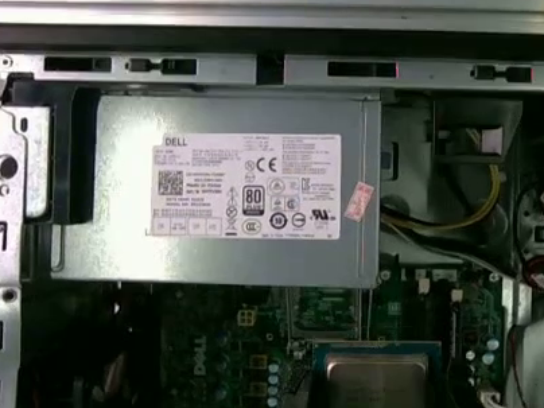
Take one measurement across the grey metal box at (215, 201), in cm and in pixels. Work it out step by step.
Physical span ≈ 7.7 cm
Edge pixels: (214, 282), (218, 92)
Span in pixels = √((218 − 214)² + (282 − 92)²) = 190 px
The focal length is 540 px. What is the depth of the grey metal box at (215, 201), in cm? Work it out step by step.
Distance from the camera = focal length × physical span ÷ span in pixels = 540 × 7.7 ÷ 190 = 21.9 cm
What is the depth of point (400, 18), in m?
0.379
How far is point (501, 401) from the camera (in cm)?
35.2
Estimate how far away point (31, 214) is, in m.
0.205
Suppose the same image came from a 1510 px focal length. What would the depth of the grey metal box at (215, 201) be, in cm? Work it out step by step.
Distance from the camera = focal length × physical span ÷ span in pixels = 1510 × 7.7 ÷ 190 = 61.2 cm
